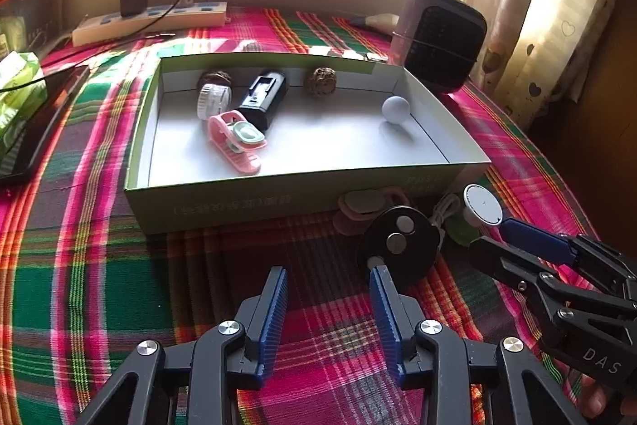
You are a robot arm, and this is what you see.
nearer of the pink clip seen at (x=221, y=124) and the shallow box - the pink clip
distance camera to the white ball - 0.23 metres
